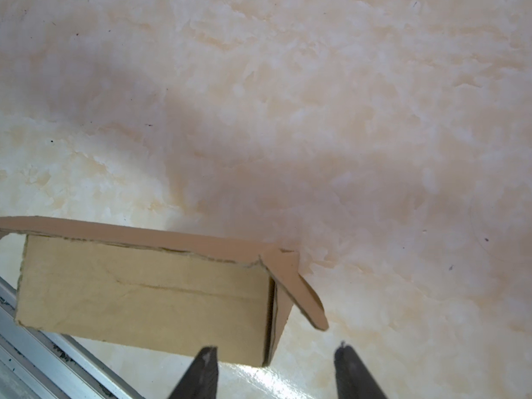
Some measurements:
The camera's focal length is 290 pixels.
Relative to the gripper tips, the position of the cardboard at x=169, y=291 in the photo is higher.
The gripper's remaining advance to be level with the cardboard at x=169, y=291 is 53 millimetres.
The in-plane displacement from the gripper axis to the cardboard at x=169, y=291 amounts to 56 millimetres to the left and 21 millimetres down.
